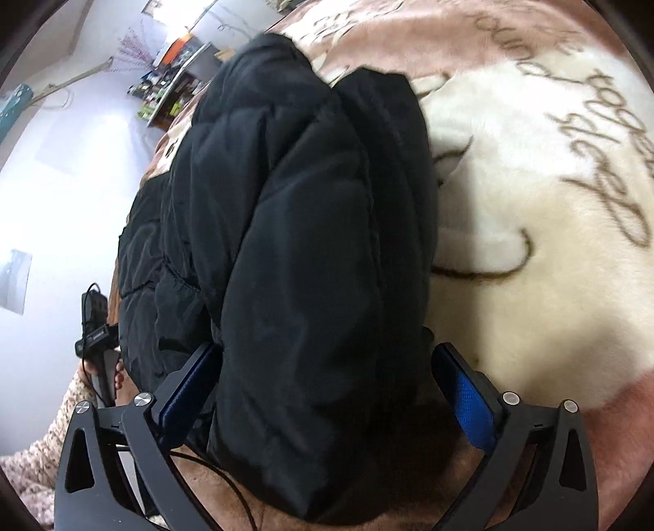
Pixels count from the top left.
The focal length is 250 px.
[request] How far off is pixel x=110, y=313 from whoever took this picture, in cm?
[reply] Roughly 71.6 centimeters.
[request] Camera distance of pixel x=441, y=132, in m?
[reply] Roughly 0.131 meters.
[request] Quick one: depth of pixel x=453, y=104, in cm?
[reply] Roughly 12.6 centimeters.
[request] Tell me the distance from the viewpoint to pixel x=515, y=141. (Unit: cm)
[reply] Roughly 9.6 centimeters.
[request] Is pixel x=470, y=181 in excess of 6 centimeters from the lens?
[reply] Yes.
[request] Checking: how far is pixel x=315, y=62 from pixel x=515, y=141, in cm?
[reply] Roughly 31.2 centimeters.
